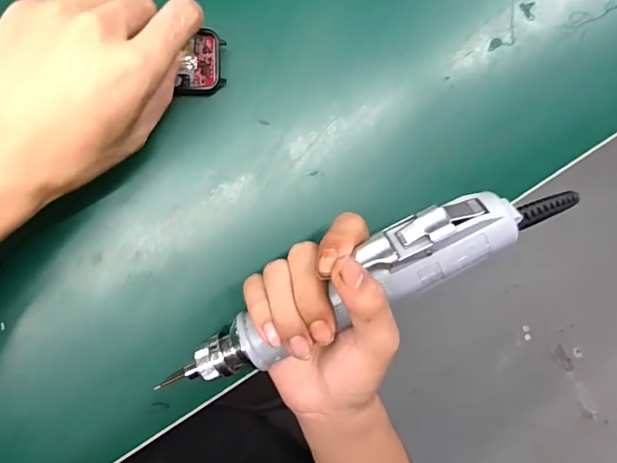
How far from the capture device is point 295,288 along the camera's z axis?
0.22m

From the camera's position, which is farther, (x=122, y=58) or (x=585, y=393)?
(x=585, y=393)

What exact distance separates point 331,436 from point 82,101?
9.25 inches

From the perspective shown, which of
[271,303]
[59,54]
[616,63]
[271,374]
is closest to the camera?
[59,54]

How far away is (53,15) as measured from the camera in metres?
0.18

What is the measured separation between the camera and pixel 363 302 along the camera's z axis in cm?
20.4

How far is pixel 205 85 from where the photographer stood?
26.5 centimetres

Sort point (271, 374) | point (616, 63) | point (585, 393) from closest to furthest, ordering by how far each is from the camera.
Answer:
point (271, 374)
point (616, 63)
point (585, 393)

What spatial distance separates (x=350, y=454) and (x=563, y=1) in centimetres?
35.2

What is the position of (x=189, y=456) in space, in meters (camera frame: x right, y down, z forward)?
(-0.099, 0.187, 0.351)

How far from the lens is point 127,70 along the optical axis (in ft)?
0.62

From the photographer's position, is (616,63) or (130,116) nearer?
(130,116)

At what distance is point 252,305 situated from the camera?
0.23 m

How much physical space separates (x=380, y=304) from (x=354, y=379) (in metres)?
0.05

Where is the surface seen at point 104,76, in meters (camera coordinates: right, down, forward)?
(-0.090, -0.068, 0.185)

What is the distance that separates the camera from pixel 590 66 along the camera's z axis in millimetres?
325

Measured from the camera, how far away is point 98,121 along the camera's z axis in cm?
19.1

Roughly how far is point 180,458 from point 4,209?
25.8cm

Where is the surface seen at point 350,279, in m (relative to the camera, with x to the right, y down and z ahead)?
(0.019, 0.023, 0.202)

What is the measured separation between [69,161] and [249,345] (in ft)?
0.42

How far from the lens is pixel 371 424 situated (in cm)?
26.8

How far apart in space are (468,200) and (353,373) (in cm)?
10.9

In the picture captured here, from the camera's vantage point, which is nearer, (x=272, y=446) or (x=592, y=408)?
(x=272, y=446)
